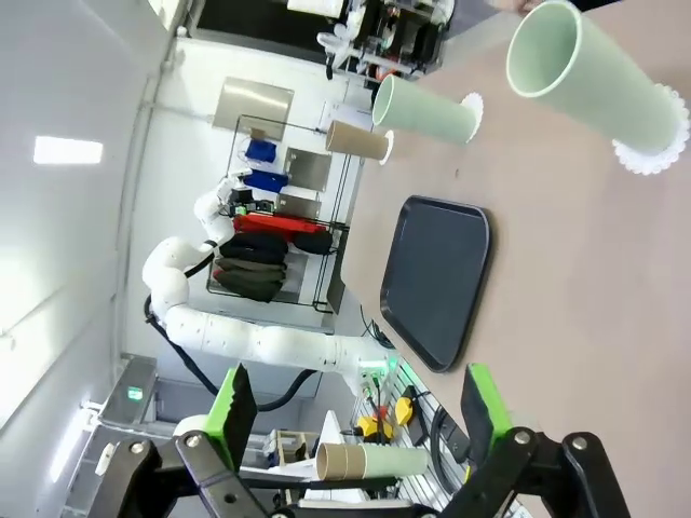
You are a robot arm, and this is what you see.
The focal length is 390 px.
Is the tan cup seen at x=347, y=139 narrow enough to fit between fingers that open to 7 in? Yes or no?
Yes.

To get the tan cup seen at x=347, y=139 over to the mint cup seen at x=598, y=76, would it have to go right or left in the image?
right

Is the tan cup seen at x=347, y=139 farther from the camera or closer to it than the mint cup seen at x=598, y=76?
farther

